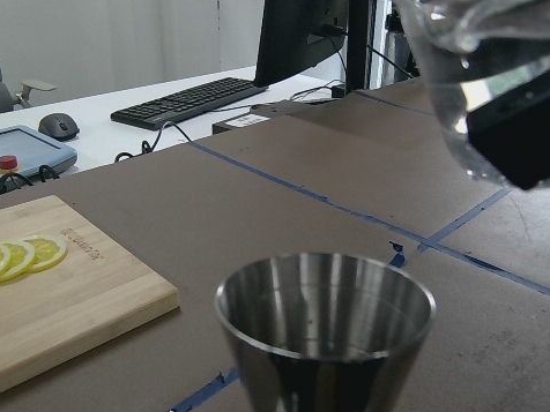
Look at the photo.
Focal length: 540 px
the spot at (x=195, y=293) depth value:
45.5 cm
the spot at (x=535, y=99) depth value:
15.7 cm
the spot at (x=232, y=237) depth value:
54.0 cm
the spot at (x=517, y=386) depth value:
36.6 cm
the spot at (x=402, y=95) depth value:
106.4 cm
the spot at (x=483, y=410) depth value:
34.6 cm
